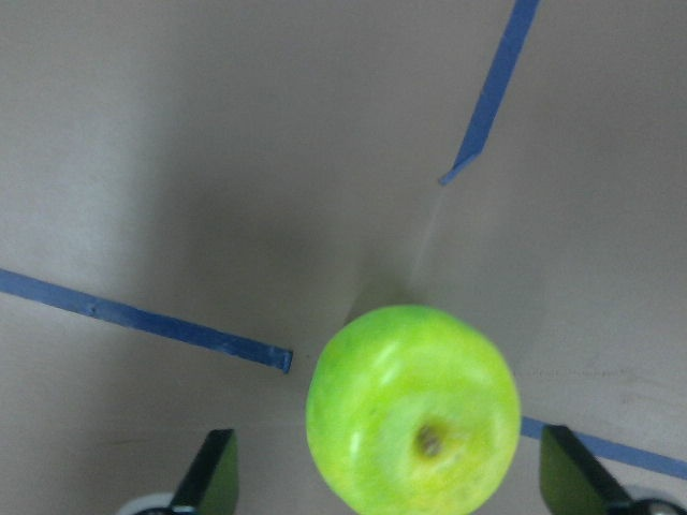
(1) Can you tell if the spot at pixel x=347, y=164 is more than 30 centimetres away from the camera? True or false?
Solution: False.
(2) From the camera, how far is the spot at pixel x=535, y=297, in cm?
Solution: 23.6 centimetres, roughly.
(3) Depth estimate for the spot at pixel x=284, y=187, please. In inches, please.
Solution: Roughly 8.5 inches from the viewpoint.
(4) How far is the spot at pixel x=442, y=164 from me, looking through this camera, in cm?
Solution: 21.9 centimetres from the camera.
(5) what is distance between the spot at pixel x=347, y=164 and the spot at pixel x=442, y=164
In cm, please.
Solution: 4.2 centimetres
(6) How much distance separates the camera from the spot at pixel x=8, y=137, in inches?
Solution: The camera is 8.0 inches from the spot at pixel x=8, y=137.
